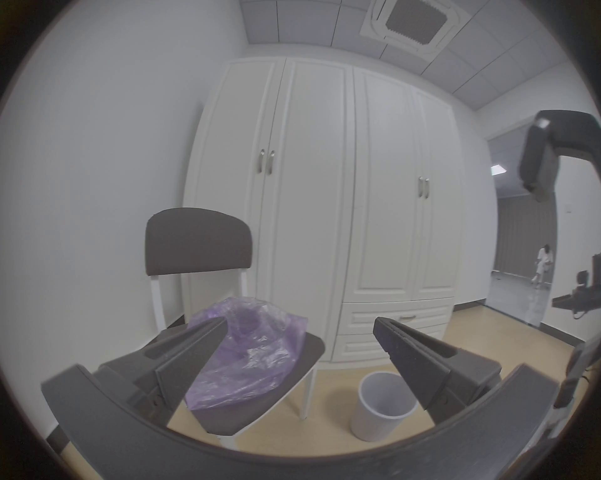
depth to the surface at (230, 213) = 0.68 m
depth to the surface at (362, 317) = 0.73 m
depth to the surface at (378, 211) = 0.70 m
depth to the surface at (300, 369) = 0.33 m
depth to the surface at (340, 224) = 0.70 m
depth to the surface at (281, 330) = 0.42 m
